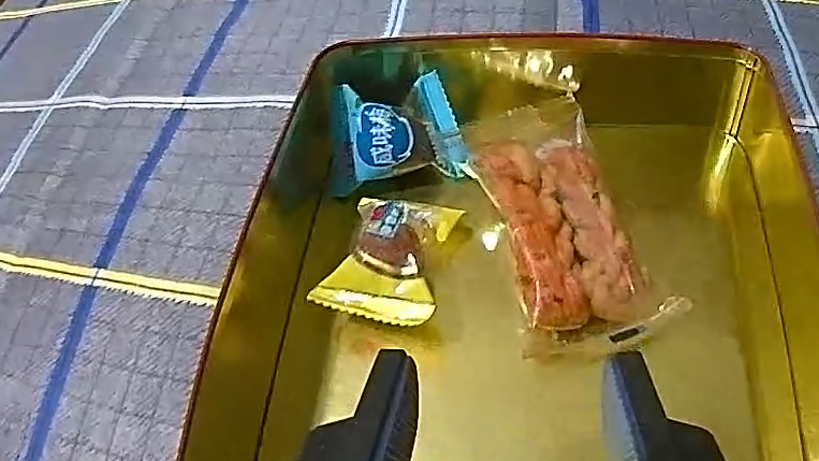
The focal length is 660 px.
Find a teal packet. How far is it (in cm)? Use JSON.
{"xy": [380, 143], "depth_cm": 24.6}
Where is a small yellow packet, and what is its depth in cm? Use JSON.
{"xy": [380, 284], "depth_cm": 21.0}
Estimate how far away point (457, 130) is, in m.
0.258
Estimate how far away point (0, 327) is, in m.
0.225
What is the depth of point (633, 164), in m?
0.266
